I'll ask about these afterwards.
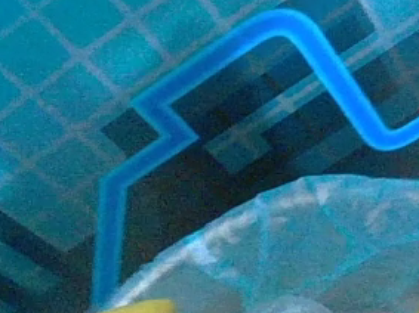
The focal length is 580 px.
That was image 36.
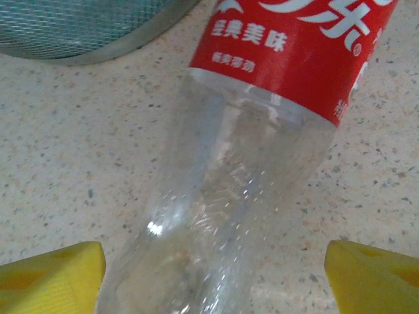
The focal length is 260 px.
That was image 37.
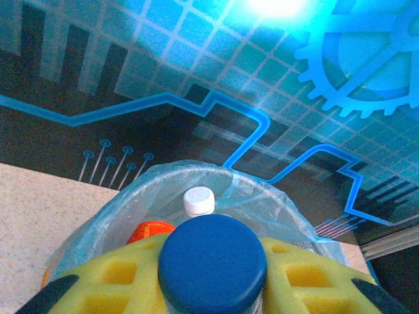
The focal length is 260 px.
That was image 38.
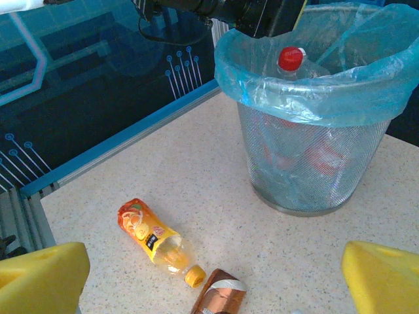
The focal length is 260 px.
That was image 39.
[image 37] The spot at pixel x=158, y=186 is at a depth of 147mm.
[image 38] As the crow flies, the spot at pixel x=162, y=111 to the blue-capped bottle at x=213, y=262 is 321mm.
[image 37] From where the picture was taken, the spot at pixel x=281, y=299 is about 137mm away.
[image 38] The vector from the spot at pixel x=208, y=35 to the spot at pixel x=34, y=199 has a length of 383mm.
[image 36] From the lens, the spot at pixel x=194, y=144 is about 381mm away.
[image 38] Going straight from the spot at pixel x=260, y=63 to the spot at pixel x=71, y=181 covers 392mm.
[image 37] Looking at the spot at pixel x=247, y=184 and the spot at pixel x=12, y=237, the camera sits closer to the spot at pixel x=247, y=184.
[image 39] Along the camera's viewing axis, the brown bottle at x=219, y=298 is 346mm out.
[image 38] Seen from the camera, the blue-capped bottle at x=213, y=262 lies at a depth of 69mm.
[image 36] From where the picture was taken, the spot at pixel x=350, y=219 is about 207mm away.
